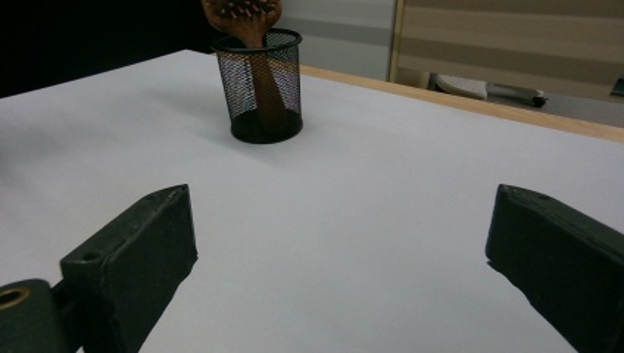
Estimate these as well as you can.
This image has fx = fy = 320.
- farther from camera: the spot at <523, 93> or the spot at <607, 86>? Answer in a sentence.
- As for the spot at <523, 93> and the spot at <607, 86>, the farther away is the spot at <523, 93>.
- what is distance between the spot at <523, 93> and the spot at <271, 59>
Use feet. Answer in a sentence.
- Measured in 3D, the distance from the spot at <523, 93> to the spot at <271, 59> is 7 feet.
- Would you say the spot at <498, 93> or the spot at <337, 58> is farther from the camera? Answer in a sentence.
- Of the spot at <498, 93> and the spot at <337, 58>, the one with the larger depth is the spot at <498, 93>.
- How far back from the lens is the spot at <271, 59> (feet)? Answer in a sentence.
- The depth of the spot at <271, 59> is 1 foot.
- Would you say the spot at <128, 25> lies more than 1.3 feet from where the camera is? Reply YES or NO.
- YES
